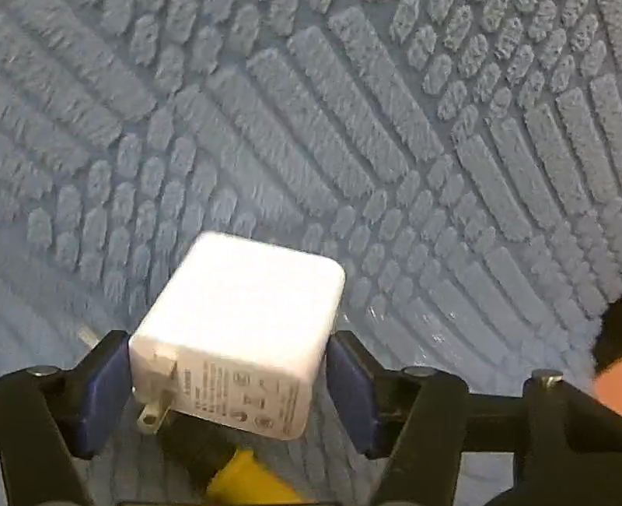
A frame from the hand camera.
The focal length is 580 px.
### How far is pixel 276,314 from where the picture was taken? Round it.
14 centimetres

### Say the depth of pixel 218,12. Round it.
13 centimetres

### How far is pixel 1,292 from me, looking through this camera? Round it.
16 centimetres

### From the camera, how far is pixel 147,71? Round it.
14 centimetres

### What distance separates pixel 147,71 from pixel 276,314? Round it.
7 centimetres

### Which is nearer in depth, pixel 618,305 or pixel 74,176?
pixel 74,176

### Would you say pixel 160,52 lies more than 26 centimetres from where the camera is? Answer yes or no.
no

